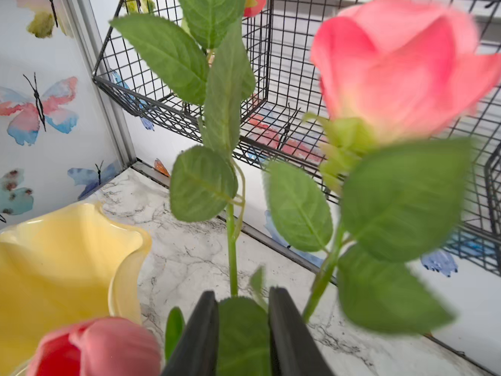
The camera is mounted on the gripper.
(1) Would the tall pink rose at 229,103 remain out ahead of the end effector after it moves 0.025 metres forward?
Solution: Yes.
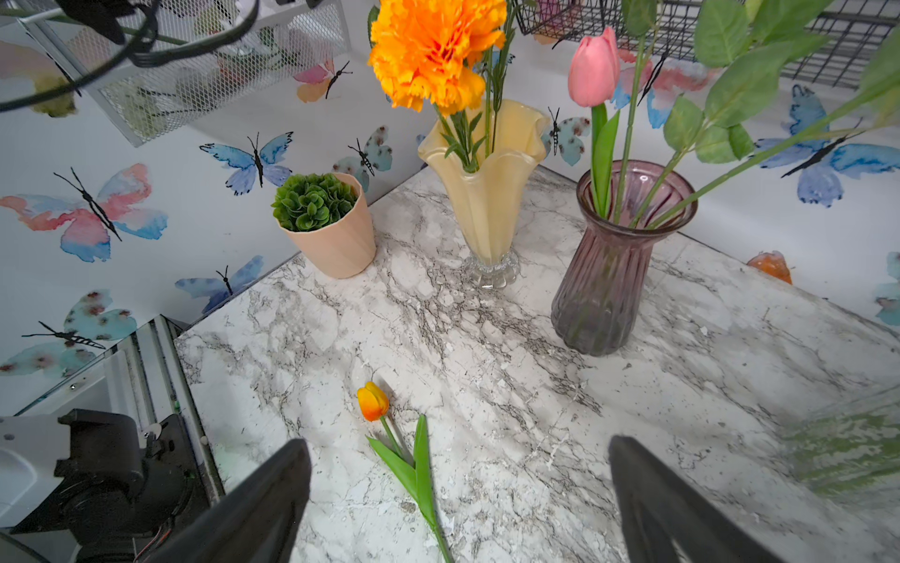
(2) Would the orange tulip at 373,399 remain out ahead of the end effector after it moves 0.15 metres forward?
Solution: Yes.
